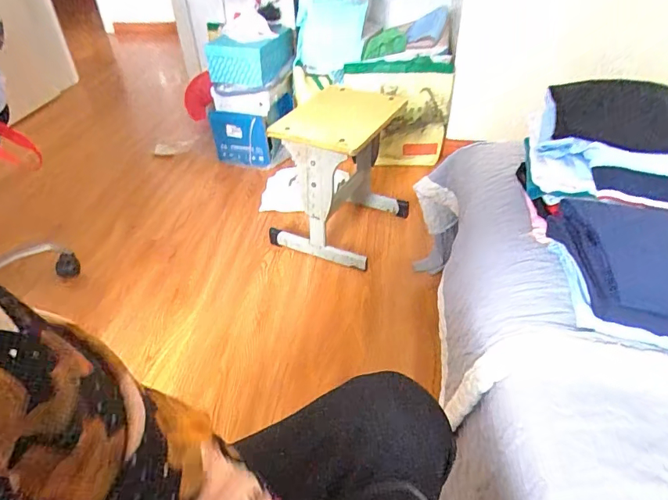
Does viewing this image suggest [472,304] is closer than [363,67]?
Yes

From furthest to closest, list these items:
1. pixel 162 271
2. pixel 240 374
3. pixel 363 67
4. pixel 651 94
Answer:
pixel 363 67 > pixel 162 271 > pixel 240 374 > pixel 651 94

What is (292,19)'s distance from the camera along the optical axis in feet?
5.91

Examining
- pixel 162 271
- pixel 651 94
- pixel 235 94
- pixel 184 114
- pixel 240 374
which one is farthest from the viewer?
pixel 184 114

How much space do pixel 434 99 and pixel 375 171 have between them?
1.072 feet

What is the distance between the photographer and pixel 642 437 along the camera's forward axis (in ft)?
1.46

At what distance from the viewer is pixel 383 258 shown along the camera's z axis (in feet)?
4.04

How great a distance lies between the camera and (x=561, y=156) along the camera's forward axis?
0.66 meters

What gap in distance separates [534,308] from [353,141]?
102.1 cm

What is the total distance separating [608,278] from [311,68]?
1556 mm

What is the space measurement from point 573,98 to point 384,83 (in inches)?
37.35

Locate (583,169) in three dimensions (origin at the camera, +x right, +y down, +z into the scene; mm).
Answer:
(341, -110, 623)

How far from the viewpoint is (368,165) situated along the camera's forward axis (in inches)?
52.66

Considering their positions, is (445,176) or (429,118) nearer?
(445,176)

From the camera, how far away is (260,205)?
1.59 m

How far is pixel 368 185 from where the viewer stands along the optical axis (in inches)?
56.03

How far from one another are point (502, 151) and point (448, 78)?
69.4cm

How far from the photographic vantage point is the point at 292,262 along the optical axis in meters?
1.33

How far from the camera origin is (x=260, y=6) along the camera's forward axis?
1.95 metres

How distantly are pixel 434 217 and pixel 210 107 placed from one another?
45.63 inches

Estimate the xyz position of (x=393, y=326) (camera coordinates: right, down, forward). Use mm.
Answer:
(142, 183, 1085)

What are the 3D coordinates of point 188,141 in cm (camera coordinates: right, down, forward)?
(-64.0, -47.9, 200.2)

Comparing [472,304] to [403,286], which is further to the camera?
[403,286]
